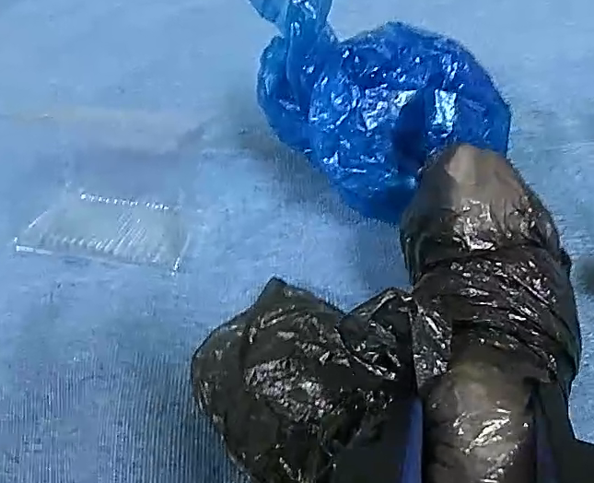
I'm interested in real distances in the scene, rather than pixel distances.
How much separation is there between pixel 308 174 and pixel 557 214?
0.102 metres

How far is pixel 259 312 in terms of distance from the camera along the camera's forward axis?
0.130 meters

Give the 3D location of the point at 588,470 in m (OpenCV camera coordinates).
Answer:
(0.044, 0.037, 0.076)

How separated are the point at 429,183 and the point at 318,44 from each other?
66 millimetres

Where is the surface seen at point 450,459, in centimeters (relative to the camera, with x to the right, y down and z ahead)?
(2.7, 4.1, 9.7)

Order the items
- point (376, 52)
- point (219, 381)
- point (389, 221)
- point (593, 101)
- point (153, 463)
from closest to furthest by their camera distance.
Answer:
point (219, 381), point (153, 463), point (376, 52), point (389, 221), point (593, 101)

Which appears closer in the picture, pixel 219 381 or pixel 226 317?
pixel 219 381

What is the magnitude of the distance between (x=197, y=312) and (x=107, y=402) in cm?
4.4

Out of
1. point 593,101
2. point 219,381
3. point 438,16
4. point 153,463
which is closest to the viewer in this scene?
point 219,381

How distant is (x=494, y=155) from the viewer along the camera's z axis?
0.144 m

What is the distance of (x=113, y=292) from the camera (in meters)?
0.202

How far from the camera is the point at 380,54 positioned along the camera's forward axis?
0.574ft

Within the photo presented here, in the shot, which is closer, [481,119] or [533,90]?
[481,119]

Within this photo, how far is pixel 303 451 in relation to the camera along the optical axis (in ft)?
0.360

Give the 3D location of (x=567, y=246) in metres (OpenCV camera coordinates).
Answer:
(0.096, 0.002, 0.185)

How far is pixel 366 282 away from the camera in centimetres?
19.1

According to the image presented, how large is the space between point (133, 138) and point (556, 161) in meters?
0.196

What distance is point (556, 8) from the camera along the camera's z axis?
0.317 meters

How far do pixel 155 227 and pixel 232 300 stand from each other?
0.052 meters

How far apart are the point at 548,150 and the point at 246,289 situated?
13.7cm

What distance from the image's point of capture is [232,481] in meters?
0.150

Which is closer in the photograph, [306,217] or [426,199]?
[426,199]

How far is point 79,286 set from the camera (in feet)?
0.675
